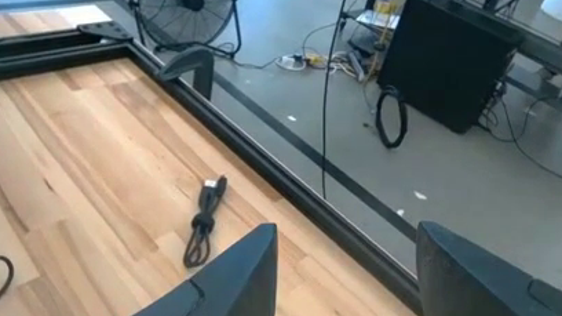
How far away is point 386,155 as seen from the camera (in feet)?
7.074

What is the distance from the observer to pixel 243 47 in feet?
8.943

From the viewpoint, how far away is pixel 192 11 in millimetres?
2342

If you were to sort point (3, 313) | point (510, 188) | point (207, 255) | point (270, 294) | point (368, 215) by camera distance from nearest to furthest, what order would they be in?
point (270, 294), point (3, 313), point (207, 255), point (368, 215), point (510, 188)

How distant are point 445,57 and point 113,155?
215.8cm

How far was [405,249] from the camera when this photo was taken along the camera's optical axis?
1699mm

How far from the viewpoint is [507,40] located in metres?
2.122

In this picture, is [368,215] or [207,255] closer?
[207,255]

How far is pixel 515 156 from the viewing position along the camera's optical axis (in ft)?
7.855

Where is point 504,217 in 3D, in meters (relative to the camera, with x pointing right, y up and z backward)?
(1.021, -0.270, -1.972)

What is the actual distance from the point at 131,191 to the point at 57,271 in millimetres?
115

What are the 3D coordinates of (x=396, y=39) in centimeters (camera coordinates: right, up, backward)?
(64.1, 65.7, -245.7)

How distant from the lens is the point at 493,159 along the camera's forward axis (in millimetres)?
2323

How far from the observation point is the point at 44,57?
2.060ft

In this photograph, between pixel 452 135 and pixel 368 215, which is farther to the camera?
pixel 452 135

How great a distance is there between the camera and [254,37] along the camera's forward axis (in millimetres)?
2853

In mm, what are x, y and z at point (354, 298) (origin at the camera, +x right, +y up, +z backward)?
(74, -140, -440)

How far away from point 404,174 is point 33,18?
1.682 m

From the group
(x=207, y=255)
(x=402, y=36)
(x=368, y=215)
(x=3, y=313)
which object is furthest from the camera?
(x=402, y=36)

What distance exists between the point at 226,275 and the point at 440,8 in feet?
8.059

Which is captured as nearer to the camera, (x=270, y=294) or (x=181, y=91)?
(x=270, y=294)

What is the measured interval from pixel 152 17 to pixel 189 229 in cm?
201.3

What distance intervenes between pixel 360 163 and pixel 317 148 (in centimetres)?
21.0
